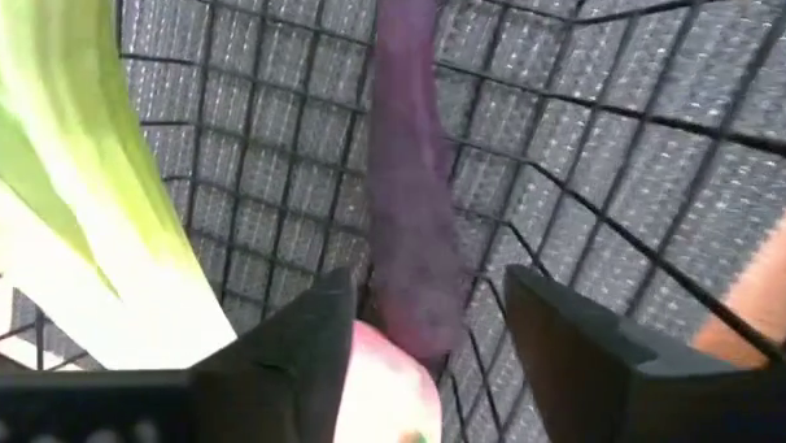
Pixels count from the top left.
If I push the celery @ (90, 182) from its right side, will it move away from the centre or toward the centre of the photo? away from the centre
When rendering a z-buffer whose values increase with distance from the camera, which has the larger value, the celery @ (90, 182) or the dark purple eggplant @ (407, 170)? the dark purple eggplant
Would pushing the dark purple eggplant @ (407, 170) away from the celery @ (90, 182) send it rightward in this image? yes
